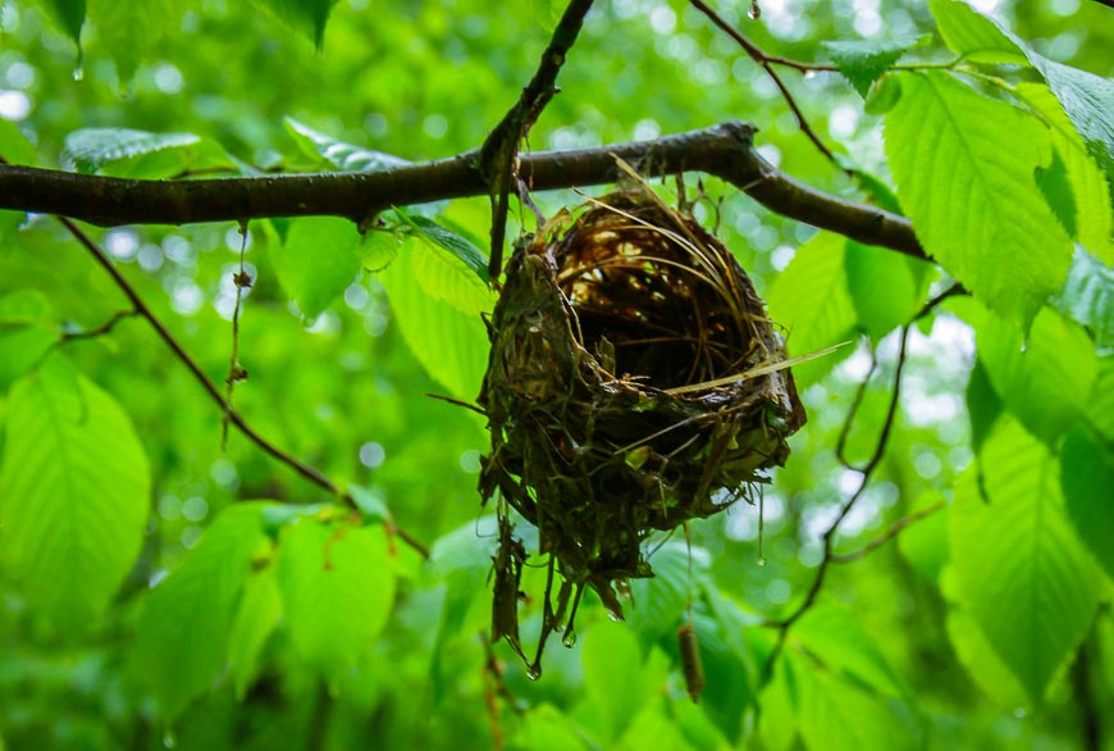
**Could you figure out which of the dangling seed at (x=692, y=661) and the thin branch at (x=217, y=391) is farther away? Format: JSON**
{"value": "thin branch"}

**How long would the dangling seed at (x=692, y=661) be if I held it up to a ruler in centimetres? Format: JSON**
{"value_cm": 1.9}

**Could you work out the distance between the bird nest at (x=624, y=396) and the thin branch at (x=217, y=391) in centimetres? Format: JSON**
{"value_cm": 15.1}

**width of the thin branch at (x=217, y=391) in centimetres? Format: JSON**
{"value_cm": 0.3}

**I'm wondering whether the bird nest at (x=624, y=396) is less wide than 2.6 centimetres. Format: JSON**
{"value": false}

